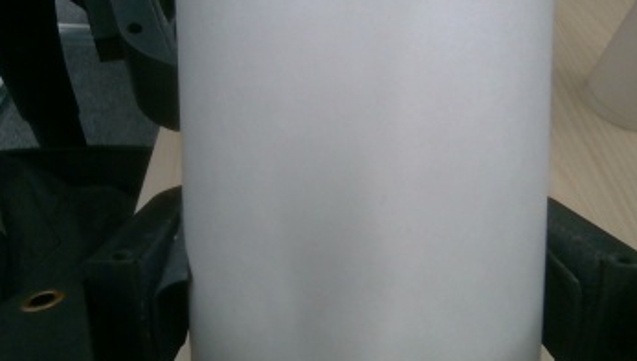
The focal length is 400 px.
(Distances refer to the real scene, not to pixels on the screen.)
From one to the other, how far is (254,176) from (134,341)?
0.120ft

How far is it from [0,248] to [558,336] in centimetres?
33.9

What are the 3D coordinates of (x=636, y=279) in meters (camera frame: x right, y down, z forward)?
(0.052, 0.016, 0.066)

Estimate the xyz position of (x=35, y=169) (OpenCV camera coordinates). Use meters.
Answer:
(-0.258, -0.010, 0.356)

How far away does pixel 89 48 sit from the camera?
3.810 feet

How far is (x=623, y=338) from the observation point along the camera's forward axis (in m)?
0.07

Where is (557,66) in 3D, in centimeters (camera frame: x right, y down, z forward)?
(19.3, -9.2, 32.6)

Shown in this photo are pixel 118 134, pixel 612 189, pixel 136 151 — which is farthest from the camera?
pixel 118 134

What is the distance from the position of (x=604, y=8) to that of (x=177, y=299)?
0.46 m

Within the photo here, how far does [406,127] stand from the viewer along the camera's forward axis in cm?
5.3

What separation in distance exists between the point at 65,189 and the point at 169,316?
33.4 centimetres

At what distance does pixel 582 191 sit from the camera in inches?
10.10

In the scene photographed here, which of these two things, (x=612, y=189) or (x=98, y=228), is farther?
(x=98, y=228)

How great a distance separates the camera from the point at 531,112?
0.06 meters

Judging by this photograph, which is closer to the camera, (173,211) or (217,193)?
(217,193)

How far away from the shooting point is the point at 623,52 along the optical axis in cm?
26.7

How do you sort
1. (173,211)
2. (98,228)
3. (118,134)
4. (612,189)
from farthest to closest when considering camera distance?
(118,134)
(98,228)
(612,189)
(173,211)

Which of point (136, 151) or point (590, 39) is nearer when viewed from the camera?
point (590, 39)

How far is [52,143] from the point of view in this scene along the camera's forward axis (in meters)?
0.47

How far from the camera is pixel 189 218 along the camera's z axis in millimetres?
67

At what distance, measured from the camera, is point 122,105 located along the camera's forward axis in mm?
1058

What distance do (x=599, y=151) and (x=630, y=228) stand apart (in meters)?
0.06

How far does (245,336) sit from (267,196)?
0.02 meters
